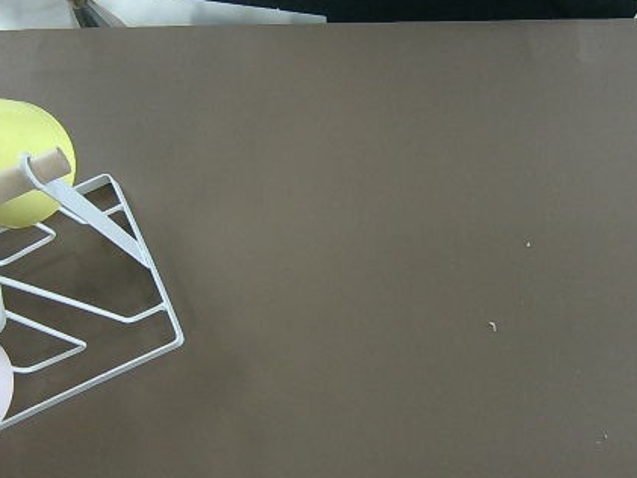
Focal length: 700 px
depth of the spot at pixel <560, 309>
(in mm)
About 471 mm.
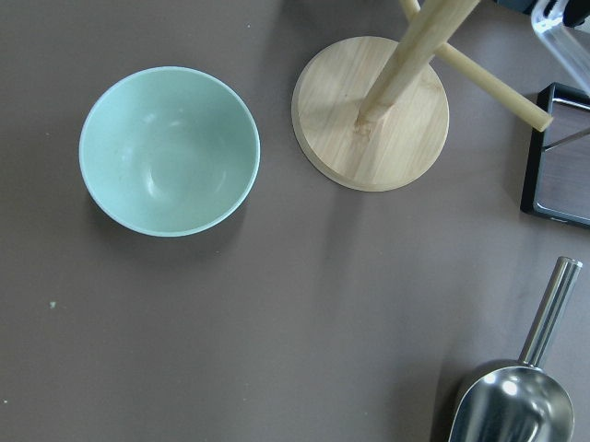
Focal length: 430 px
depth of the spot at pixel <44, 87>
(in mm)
About 379 mm.
